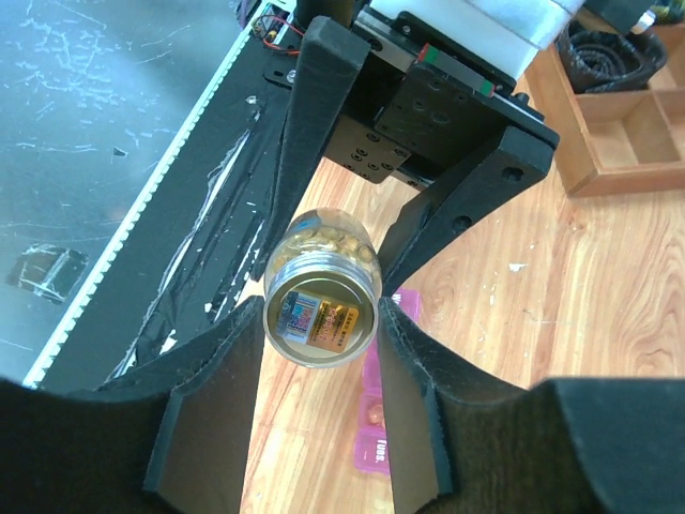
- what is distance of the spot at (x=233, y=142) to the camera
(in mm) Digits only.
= 415
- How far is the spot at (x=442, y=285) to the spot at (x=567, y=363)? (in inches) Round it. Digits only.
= 5
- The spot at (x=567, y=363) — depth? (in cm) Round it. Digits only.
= 36
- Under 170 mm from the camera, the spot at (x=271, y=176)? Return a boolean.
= false
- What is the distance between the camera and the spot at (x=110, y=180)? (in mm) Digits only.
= 393
